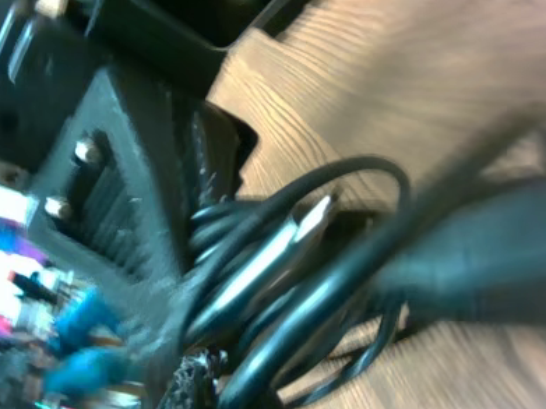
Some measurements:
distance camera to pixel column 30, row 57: 0.124 m
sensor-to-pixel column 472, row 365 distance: 0.194 m
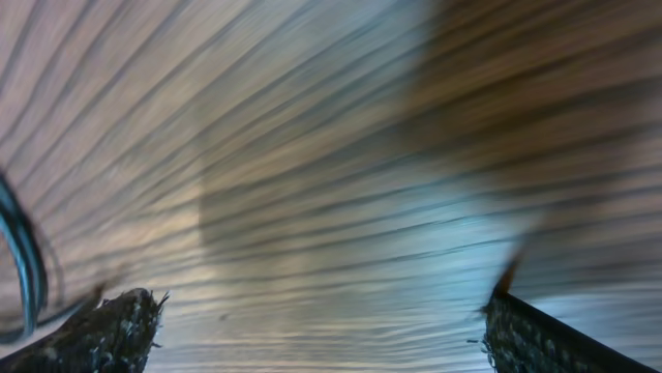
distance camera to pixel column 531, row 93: 0.065 m
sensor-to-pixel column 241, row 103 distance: 0.085 m
